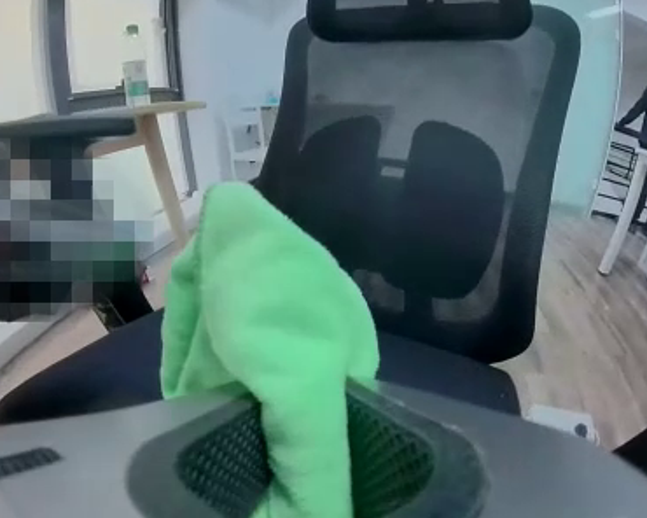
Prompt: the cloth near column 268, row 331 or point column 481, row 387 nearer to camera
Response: Comparing the cloth near column 268, row 331 with point column 481, row 387, the nearer to the camera is the cloth near column 268, row 331.

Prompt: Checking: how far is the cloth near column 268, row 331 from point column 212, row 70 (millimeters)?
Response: Measured in 3D, the distance from the cloth near column 268, row 331 to point column 212, row 70 is 2388 millimetres.

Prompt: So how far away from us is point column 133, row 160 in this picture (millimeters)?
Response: Relative to the camera, point column 133, row 160 sits at a depth of 1400 millimetres.

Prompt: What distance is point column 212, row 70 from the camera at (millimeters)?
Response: From where the picture was taken, point column 212, row 70 is about 1719 millimetres away.

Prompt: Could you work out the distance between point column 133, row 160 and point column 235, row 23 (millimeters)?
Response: Point column 133, row 160 and point column 235, row 23 are 1537 millimetres apart.

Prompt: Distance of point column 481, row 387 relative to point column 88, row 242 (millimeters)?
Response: The vector from point column 88, row 242 to point column 481, row 387 has a length of 381 millimetres.

